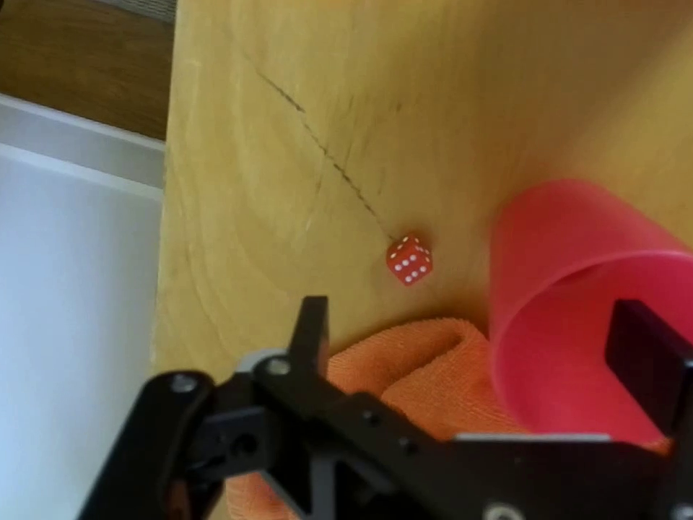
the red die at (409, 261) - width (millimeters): 19
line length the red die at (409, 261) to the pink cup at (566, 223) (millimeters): 73
